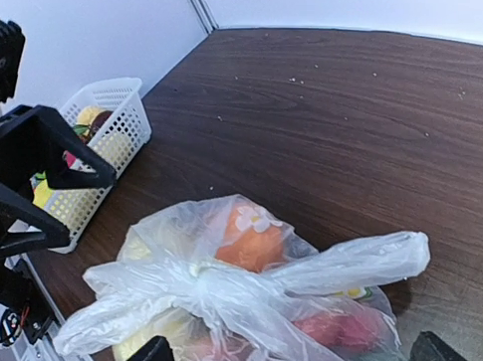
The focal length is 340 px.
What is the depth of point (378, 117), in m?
0.446
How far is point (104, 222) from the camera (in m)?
0.490
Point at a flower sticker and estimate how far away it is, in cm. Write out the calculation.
Position in the image: (255, 218)
Opposite edges: (236, 219), (275, 219)
Apparent size = 275 − 236 = 39 px
Real size ≈ 3.3 cm
Distance from the camera = focal length × real size ÷ apparent size = 340 × 3.3 ÷ 39 = 28.8 cm
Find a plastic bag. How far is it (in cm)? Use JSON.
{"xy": [261, 337], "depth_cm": 17.6}
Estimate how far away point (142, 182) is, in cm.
51.9
